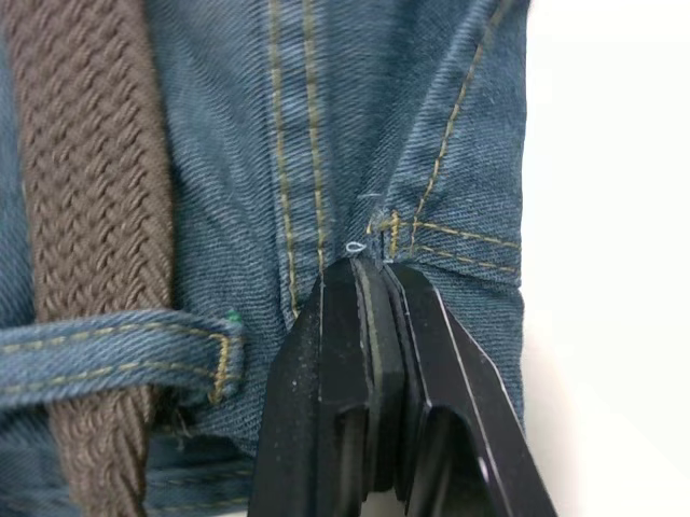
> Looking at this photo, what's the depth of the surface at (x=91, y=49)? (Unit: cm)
Its depth is about 8.8 centimeters.
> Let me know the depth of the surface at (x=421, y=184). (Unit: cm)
9.4 centimeters from the camera.
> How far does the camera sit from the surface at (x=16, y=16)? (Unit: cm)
Around 8.9 centimeters.
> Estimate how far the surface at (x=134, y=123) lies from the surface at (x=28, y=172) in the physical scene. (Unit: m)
Straight line: 0.023 meters.
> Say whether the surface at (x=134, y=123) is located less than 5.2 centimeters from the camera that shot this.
nope
